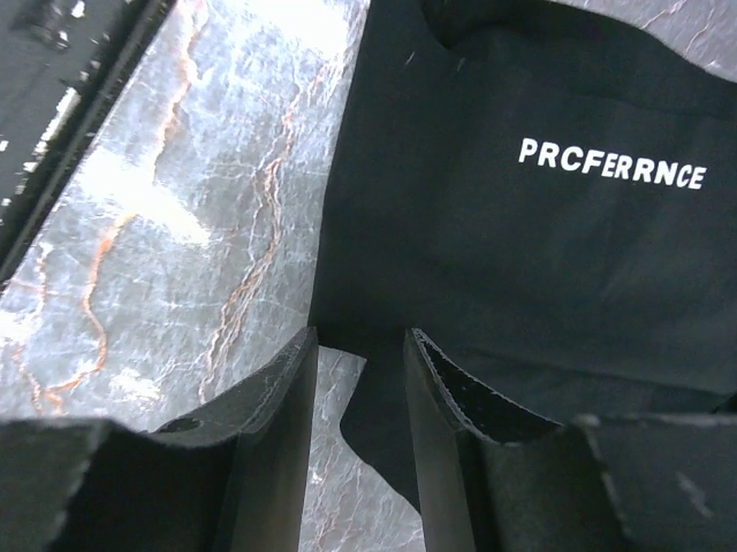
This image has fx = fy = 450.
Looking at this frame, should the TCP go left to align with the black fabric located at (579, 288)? No.
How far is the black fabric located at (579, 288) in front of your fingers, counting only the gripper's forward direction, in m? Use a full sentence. For the fingertips to be even with the black fabric located at (579, 288), the arm must advance 0.024 meters.
